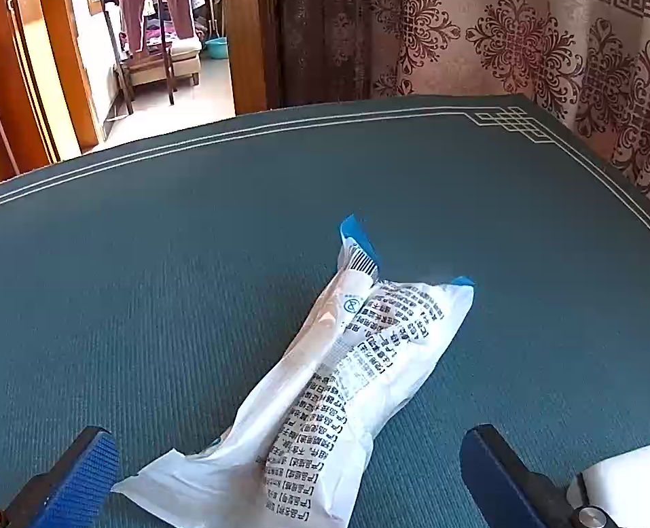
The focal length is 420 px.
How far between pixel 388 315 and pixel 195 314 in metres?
0.093

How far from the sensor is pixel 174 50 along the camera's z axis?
2479 mm

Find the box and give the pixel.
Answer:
(636, 482)

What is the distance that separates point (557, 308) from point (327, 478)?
154mm

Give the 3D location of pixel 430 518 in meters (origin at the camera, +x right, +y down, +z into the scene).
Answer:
(0.039, 0.087, 0.123)

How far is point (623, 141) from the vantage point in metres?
0.311

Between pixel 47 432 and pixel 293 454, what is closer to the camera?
pixel 293 454

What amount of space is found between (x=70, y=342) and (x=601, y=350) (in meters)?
0.262

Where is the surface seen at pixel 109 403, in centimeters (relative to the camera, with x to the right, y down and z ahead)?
(-8.9, 5.7, 14.9)

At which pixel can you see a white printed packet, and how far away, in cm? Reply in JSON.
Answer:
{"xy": [344, 394], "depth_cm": 12.4}

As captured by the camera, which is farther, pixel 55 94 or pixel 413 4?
pixel 55 94

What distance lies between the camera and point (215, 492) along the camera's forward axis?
0.113 metres

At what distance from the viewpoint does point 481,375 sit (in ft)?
0.546

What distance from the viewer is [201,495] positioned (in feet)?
0.368

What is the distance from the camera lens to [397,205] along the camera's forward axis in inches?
9.78

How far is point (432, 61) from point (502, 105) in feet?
0.543

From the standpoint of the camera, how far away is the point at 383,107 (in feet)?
1.157

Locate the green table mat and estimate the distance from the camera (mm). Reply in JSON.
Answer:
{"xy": [84, 306], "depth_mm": 186}

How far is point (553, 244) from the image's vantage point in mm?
232

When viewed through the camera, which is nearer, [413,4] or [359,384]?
[359,384]
